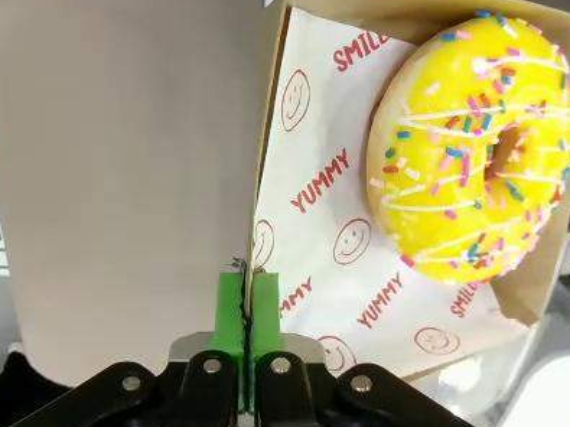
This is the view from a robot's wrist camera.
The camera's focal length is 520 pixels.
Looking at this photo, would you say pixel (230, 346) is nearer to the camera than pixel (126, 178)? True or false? true
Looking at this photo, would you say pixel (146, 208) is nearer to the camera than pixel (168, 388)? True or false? false
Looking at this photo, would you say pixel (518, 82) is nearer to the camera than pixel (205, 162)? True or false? true
